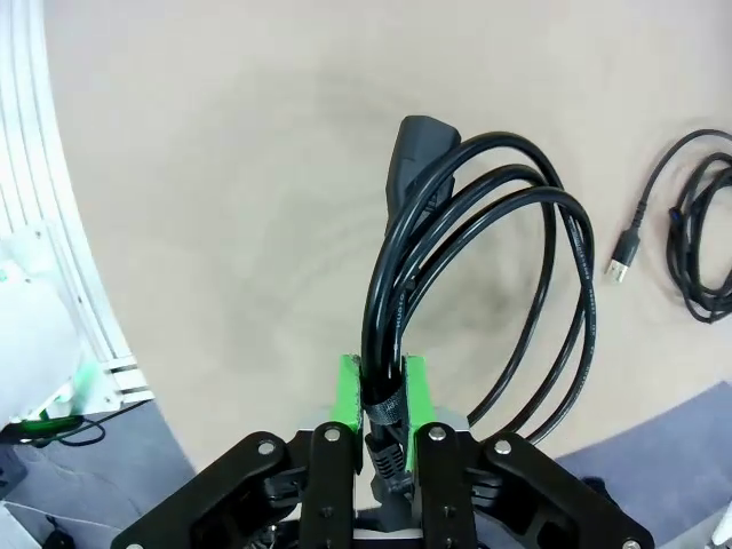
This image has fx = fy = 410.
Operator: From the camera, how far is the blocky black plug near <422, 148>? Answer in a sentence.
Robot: The blocky black plug near <422, 148> appears at a camera distance of 13.8cm.
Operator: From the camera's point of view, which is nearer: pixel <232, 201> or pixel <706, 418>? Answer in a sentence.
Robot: For pixel <232, 201> versus pixel <706, 418>, closer to the camera is pixel <232, 201>.
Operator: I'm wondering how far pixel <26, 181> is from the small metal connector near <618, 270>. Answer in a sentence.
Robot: From the small metal connector near <618, 270> to pixel <26, 181> it is 58.0cm.
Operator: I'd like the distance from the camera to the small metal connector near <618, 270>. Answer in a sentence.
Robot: The small metal connector near <618, 270> sits 24.4cm from the camera.
